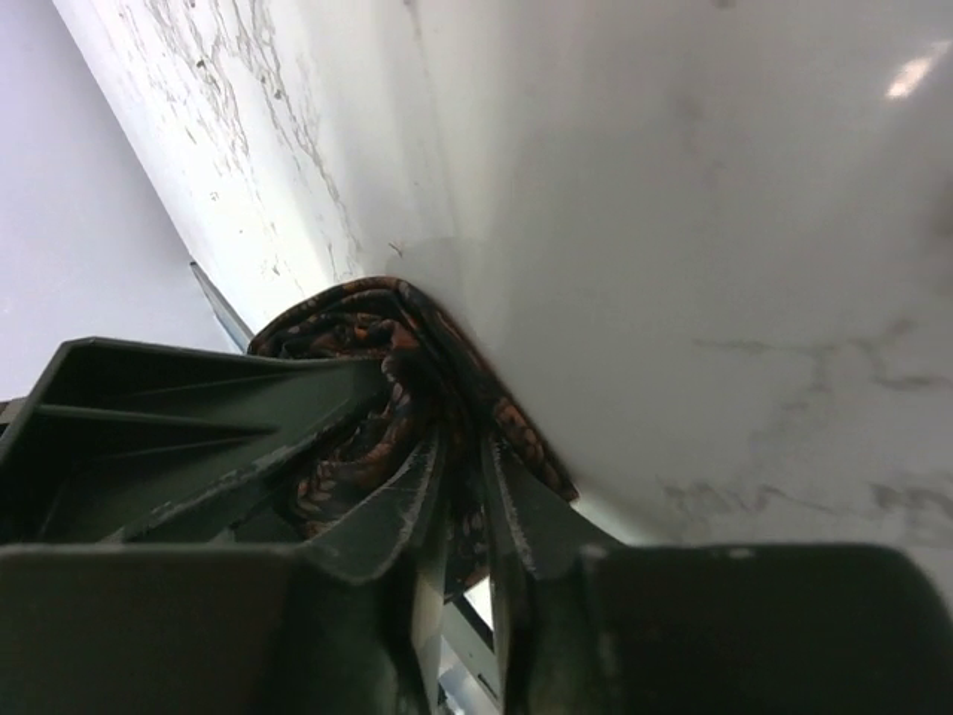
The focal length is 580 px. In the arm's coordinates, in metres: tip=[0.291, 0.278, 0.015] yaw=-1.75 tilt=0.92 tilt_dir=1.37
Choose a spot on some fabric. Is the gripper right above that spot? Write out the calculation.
Fabric: pixel (381, 319)
Going straight down, the gripper lands at: (465, 440)
Gap right in the picture ≈ -0.035 m
Gap up in the picture ≈ 0.016 m
Picture right, in the arm's axes = (cos(yaw), sin(yaw)) = (cos(-1.75), sin(-1.75)) = (-0.178, -0.984)
Picture up, in the arm's axes = (-sin(yaw), cos(yaw)) = (0.984, -0.178)
Move = gap right × picture right + gap up × picture up = -0.035 × (-0.178, -0.984) + 0.016 × (0.984, -0.178) = (0.022, 0.032) m
Target = tip + move = (0.291, 0.278) + (0.022, 0.032) = (0.313, 0.310) m
Length of the move = √(0.022² + 0.032²) = 0.039 m
Lined up (within 0.02 m)? 0.039 ≥ 0.02, so no
